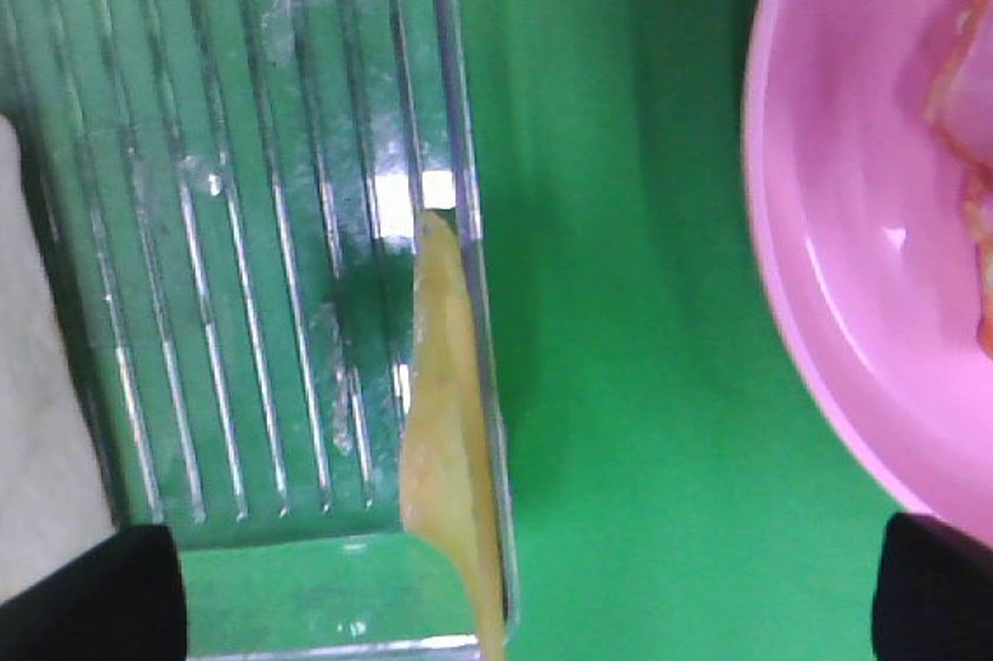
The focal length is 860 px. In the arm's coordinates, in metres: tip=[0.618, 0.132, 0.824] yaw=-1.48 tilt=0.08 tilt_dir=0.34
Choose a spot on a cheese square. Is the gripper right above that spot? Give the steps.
Cheese square: at (451, 443)
Going straight down, the gripper lands at: (529, 375)
Offset right in the image ≈ -0.017 m
Offset up in the image ≈ -0.010 m
Image right, in the arm's axes = (cos(yaw), sin(yaw)) = (cos(-1.48), sin(-1.48)) = (0.091, -0.996)
Image up, in the arm's axes = (-sin(yaw), cos(yaw)) = (0.996, 0.091)
Move = offset right × image right + offset up × image up = -0.017 × (0.091, -0.996) + (-0.010) × (0.996, 0.091) = (-0.012, 0.016) m
New position = tip + move = (0.618, 0.132) + (-0.012, 0.016) = (0.606, 0.148) m
Length of the move = √((-0.012)² + 0.016²) = 0.02000 m
Lined up (within 0.02 m)? 0.02000 ≥ 0.02, so no
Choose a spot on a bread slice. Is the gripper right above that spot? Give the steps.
Bread slice: at (18, 377)
Going straight down, the gripper lands at: (529, 375)
Offset right in the image ≈ -0.114 m
Offset up in the image ≈ 0.002 m
Image right, in the arm's axes = (cos(yaw), sin(yaw)) = (cos(-1.48), sin(-1.48)) = (0.091, -0.996)
Image up, in the arm's axes = (-sin(yaw), cos(yaw)) = (0.996, 0.091)
Move = offset right × image right + offset up × image up = -0.114 × (0.091, -0.996) + 0.002 × (0.996, 0.091) = (-0.008, 0.114) m
New position = tip + move = (0.618, 0.132) + (-0.008, 0.114) = (0.610, 0.246) m
Length of the move = √((-0.008)² + 0.114²) = 0.114 m
Lined up (within 0.02 m)? 0.114 ≥ 0.02, so no
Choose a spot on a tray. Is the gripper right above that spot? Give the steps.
Tray: at (238, 321)
Going straight down, the gripper lands at: (529, 375)
Offset right in the image ≈ -0.071 m
Offset up in the image ≈ 0.012 m
Image right, in the arm's axes = (cos(yaw), sin(yaw)) = (cos(-1.48), sin(-1.48)) = (0.091, -0.996)
Image up, in the arm's axes = (-sin(yaw), cos(yaw)) = (0.996, 0.091)
Move = offset right × image right + offset up × image up = -0.071 × (0.091, -0.996) + 0.012 × (0.996, 0.091) = (0.005, 0.072) m
New position = tip + move = (0.618, 0.132) + (0.005, 0.072) = (0.623, 0.204) m
Length of the move = √(0.005² + 0.072²) = 0.072 m
Lined up (within 0.02 m)? 0.072 ≥ 0.02, so no
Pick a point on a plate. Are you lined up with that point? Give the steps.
Plate: at (849, 288)
Going straight down, the gripper lands at: (529, 375)
Offset right in the image ≈ 0.072 m
Offset up in the image ≈ 0.026 m
Image right, in the arm's axes = (cos(yaw), sin(yaw)) = (cos(-1.48), sin(-1.48)) = (0.091, -0.996)
Image up, in the arm's axes = (-sin(yaw), cos(yaw)) = (0.996, 0.091)
Move = offset right × image right + offset up × image up = 0.072 × (0.091, -0.996) + 0.026 × (0.996, 0.091) = (0.032, -0.069) m
New position = tip + move = (0.618, 0.132) + (0.032, -0.069) = (0.650, 0.063) m
Length of the move = √(0.032² + (-0.069)²) = 0.076 m
Lined up (within 0.02 m)? 0.076 ≥ 0.02, so no
